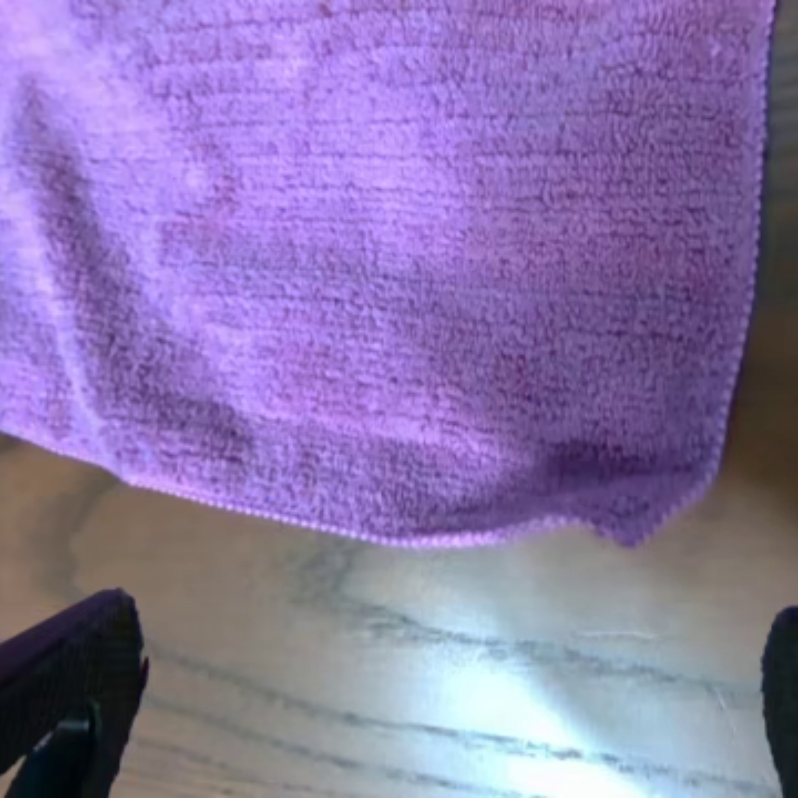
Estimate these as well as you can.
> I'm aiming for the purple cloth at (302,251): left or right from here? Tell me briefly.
Going by the photo, left.
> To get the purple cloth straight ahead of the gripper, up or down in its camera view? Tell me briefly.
Up, as the camera sees it.
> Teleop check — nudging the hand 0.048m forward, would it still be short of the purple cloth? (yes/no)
Yes
